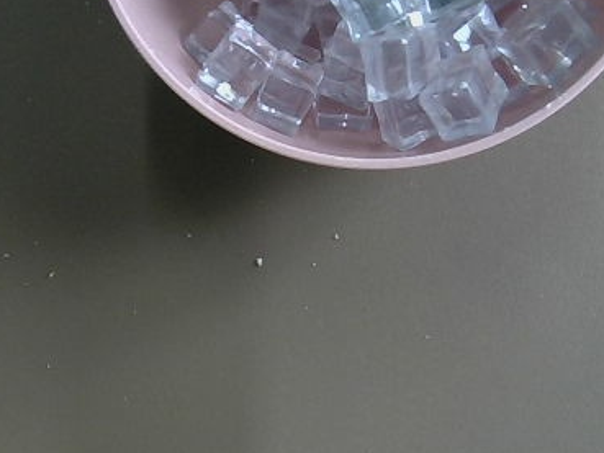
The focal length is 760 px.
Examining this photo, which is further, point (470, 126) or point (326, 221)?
point (326, 221)

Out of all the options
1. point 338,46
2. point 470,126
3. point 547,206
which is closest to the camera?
point 470,126

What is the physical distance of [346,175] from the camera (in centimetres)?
35.0

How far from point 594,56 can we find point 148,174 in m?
0.200

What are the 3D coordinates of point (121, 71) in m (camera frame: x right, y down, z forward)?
(-0.084, -0.073, 0.358)

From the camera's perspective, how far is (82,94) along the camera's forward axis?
0.359 meters

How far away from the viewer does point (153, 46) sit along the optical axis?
264mm

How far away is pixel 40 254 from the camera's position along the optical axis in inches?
14.08

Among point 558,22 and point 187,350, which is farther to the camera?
point 187,350

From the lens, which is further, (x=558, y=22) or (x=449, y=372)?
(x=449, y=372)

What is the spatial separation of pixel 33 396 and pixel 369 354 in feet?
0.526

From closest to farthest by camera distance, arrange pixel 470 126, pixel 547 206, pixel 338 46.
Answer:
1. pixel 470 126
2. pixel 338 46
3. pixel 547 206

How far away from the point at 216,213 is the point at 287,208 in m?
0.033

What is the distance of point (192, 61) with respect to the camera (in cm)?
28.8

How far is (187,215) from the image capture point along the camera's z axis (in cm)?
35.4

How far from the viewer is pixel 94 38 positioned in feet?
1.180

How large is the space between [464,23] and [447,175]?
3.45 inches

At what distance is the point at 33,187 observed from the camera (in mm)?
359

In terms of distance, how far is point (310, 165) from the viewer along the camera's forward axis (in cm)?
35.1

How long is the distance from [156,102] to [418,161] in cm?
15.4

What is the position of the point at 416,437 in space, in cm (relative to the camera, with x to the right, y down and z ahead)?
(5.3, 9.7, 34.4)

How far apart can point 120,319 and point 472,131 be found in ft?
0.613

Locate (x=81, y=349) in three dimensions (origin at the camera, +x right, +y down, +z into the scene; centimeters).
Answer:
(-10.5, 5.8, 35.5)
